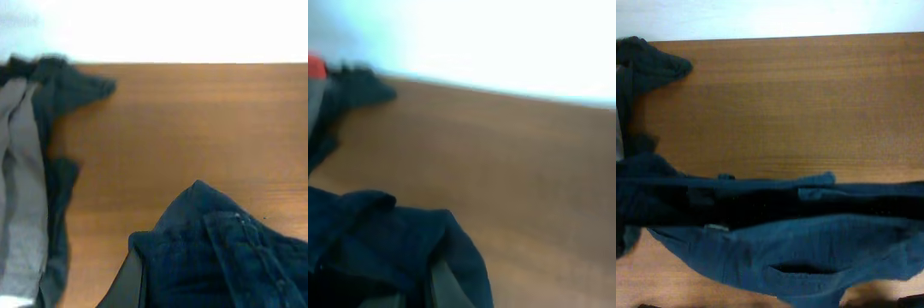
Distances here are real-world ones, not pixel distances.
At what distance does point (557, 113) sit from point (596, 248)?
0.344 meters

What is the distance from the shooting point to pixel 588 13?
63.0 cm

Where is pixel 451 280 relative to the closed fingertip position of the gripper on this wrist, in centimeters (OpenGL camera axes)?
(1.4, 0.5, 2.8)

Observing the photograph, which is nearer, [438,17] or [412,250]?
[412,250]

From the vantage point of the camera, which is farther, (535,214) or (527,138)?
(527,138)

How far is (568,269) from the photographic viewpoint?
549 millimetres

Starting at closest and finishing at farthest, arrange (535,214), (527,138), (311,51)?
(535,214) < (527,138) < (311,51)

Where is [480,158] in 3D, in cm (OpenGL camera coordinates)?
(4.2, -1.1, -69.8)

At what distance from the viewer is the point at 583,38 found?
68.0 centimetres

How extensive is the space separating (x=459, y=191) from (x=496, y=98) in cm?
31.0

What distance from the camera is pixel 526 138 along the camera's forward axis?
2.376ft

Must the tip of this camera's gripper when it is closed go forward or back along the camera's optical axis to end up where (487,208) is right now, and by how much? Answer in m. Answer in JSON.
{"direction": "forward", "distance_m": 0.530}

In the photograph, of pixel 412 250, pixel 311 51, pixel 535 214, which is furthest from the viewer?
pixel 311 51

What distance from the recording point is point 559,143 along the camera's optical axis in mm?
710

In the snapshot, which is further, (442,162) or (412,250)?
(442,162)

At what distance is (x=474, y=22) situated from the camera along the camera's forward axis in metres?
0.709

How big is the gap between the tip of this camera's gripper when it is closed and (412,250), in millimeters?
13

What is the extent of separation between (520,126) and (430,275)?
2.319 feet

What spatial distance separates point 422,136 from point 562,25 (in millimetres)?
418

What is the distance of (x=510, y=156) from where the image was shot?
2.285ft

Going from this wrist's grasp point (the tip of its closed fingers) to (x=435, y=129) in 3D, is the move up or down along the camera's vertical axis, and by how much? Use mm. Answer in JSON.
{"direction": "up", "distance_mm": 101}

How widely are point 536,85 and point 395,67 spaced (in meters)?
0.449

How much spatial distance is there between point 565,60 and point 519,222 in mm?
418

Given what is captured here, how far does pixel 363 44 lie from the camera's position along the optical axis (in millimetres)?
866

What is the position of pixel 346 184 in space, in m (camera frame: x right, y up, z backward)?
(-0.297, -0.078, -0.675)

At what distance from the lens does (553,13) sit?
2.122ft

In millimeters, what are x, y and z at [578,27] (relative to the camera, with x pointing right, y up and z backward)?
(253, 280, -658)
